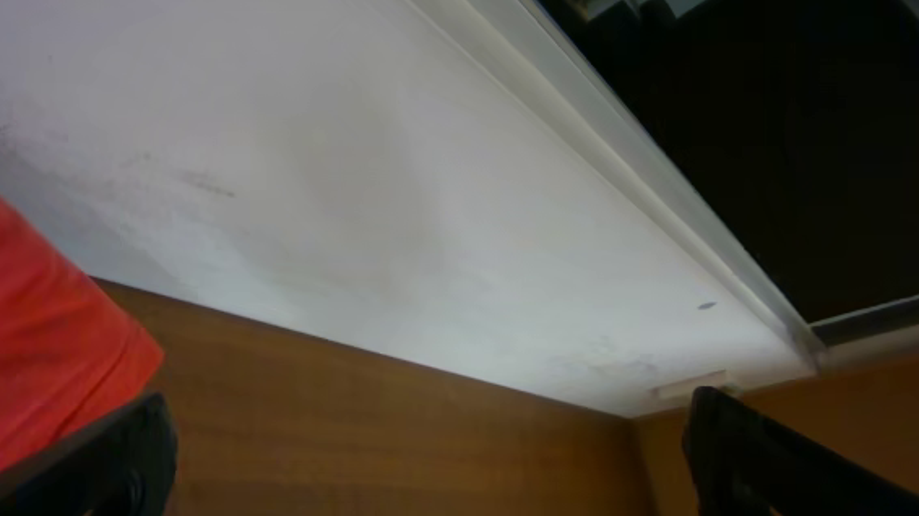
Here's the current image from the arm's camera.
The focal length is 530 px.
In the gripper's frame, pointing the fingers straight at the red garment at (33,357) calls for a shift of 20.1 centimetres to the left and 10.0 centimetres down.
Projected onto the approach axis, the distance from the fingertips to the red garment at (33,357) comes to 13.6 centimetres.
